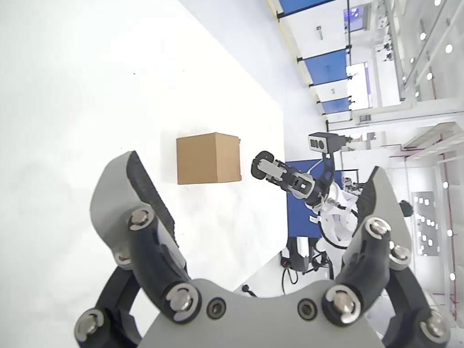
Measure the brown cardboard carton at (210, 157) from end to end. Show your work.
True span ≈ 10.7 cm
Edge pixels: (177, 159), (239, 156)
Span in the image = √((239 − 177)² + (159 − 156)²) = 62 px
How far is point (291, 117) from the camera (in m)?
3.741
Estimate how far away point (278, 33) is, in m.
3.424
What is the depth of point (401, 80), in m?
5.649
